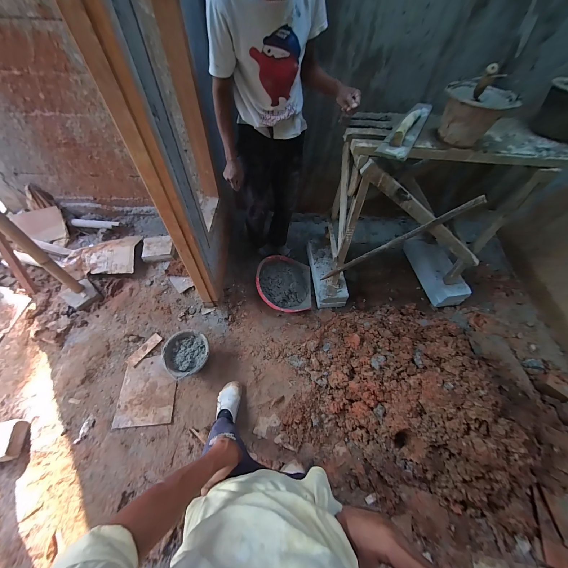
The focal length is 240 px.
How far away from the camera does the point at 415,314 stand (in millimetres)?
1589

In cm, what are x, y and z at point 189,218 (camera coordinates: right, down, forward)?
(-39.9, -27.5, 102.4)

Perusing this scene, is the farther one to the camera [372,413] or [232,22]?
[372,413]

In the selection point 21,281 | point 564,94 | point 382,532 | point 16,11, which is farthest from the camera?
point 21,281

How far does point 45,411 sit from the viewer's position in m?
1.21

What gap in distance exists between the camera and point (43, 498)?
3.431ft

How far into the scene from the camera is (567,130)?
98.4cm

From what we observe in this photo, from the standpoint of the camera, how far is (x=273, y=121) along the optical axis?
1.08 m

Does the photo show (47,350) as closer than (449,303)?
Yes

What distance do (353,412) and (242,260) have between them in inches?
45.69

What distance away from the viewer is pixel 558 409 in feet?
4.08

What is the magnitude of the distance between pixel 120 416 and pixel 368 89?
7.195 feet

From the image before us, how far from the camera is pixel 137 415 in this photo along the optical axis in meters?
1.26

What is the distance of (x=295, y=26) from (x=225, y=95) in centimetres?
34.5

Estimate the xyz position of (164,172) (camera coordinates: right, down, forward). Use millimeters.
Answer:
(-407, -377, 821)

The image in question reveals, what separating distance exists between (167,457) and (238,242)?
1.27 meters

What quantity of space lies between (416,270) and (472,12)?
4.459 feet

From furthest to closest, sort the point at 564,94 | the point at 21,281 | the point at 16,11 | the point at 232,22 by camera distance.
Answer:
the point at 21,281 → the point at 16,11 → the point at 564,94 → the point at 232,22

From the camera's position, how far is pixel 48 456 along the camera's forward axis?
113.0 centimetres

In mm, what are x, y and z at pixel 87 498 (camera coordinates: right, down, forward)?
(-876, 959, 1079)

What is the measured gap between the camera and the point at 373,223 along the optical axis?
2.06 meters

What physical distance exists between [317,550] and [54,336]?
1.72 metres

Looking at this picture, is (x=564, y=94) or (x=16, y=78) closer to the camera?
(x=564, y=94)
